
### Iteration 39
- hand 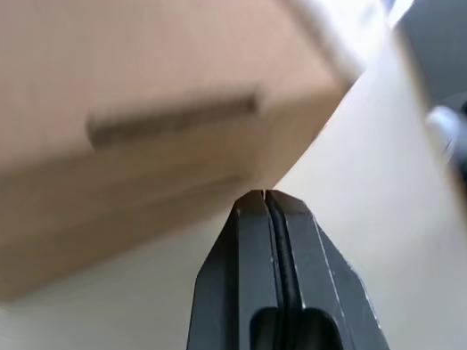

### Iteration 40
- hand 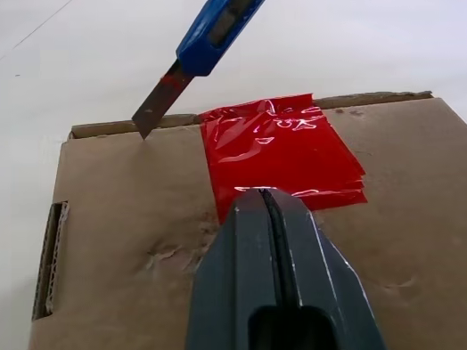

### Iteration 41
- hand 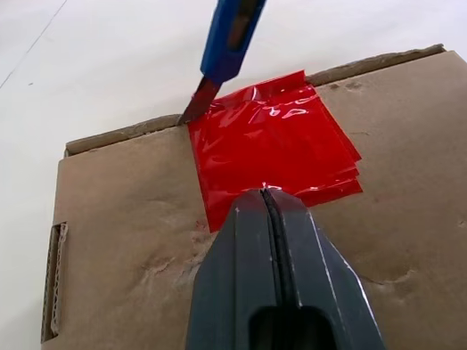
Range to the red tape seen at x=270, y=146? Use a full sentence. The camera sees the red tape seen at x=270, y=146 at a depth of 4.7in.
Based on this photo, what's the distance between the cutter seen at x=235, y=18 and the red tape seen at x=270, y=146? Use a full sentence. From the cutter seen at x=235, y=18 to the red tape seen at x=270, y=146 it is 1.7in.
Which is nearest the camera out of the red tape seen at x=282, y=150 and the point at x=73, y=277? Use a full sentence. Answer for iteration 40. Of the two, the red tape seen at x=282, y=150 and the point at x=73, y=277, the one nearest the camera is the point at x=73, y=277.
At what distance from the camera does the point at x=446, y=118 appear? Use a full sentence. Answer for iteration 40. The distance between the camera and the point at x=446, y=118 comes out to 5.7in.
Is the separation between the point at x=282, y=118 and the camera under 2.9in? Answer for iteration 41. no
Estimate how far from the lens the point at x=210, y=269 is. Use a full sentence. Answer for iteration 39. Measured from the camera, the point at x=210, y=269 is 2.6in away.
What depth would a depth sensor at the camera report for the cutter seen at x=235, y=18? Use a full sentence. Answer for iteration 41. Looking through the camera, the cutter seen at x=235, y=18 is about 4.4in away.
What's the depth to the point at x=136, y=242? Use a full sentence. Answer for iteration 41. The camera is separated from the point at x=136, y=242 by 4.1in.
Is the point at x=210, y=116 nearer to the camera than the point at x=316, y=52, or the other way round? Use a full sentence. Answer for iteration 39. In the depth comparison of the point at x=316, y=52 and the point at x=210, y=116, the closer one is the point at x=210, y=116.
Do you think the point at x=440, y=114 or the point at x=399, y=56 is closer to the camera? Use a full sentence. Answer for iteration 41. Of the point at x=440, y=114 and the point at x=399, y=56, the shallower in depth is the point at x=440, y=114.
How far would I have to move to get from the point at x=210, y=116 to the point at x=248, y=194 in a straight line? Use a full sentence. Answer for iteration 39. As the crow flies, the point at x=210, y=116 to the point at x=248, y=194 is 0.9in.
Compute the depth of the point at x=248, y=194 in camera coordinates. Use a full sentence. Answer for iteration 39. The point at x=248, y=194 has a depth from the camera of 3.3in.
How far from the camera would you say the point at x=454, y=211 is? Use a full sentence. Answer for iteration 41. The z-distance from the camera to the point at x=454, y=211 is 3.7in.
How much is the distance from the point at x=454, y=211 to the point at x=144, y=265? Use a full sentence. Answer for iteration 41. As the crow flies, the point at x=454, y=211 to the point at x=144, y=265 is 3.4in.
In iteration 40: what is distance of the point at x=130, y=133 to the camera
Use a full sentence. The distance between the lens and the point at x=130, y=133 is 5.4in.
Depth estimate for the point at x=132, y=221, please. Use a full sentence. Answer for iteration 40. In camera coordinates, the point at x=132, y=221 has a depth of 4.2in.
